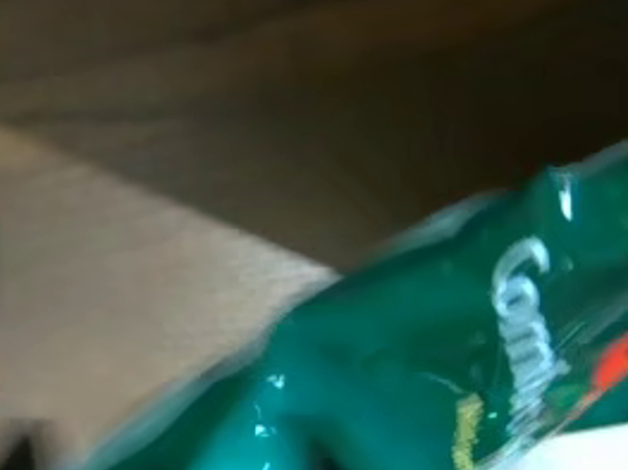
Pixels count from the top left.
The segment joining the surface at 165,297 and the surface at 118,349 has a length of 4.4 cm.
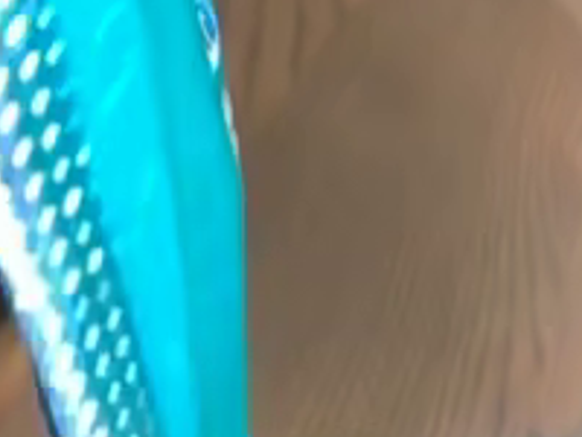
The segment joining the surface at 545,313 and the surface at 516,24 has a length of 26.3 cm.
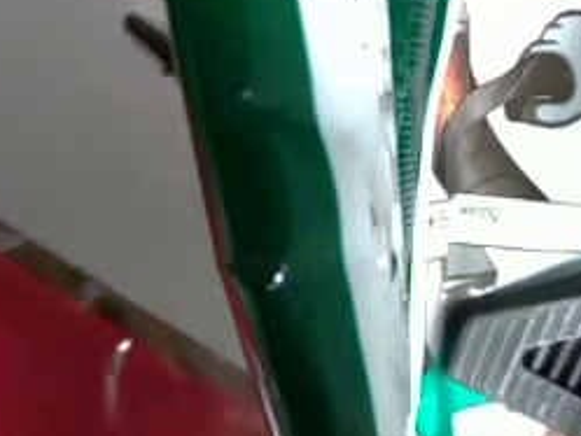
The segment joining the surface at 463,397 and the surface at 561,173 has a length of 4.5 cm.
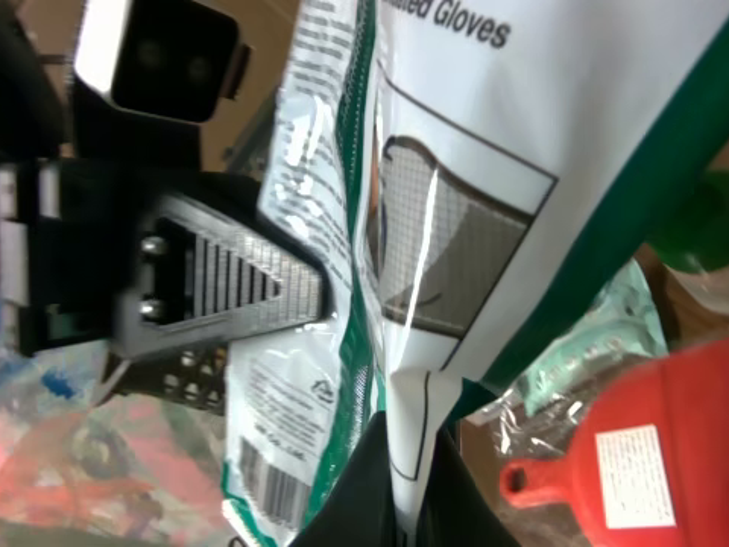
The segment joining the surface at 608,363 and the surface at 524,284 has a length of 32.8 cm.
